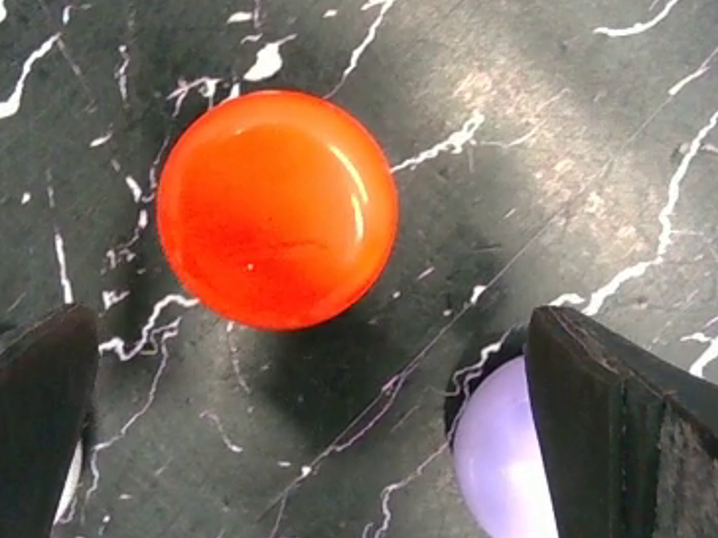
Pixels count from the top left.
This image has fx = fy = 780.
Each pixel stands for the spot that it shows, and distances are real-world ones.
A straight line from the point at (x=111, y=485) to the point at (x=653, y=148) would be 5.9 inches long.
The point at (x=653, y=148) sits 6.7 inches from the camera.
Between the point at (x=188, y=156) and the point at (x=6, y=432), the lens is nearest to the point at (x=6, y=432).
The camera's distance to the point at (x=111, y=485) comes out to 7.5 inches.
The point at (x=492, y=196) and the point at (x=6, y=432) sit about 4.3 inches from each other.
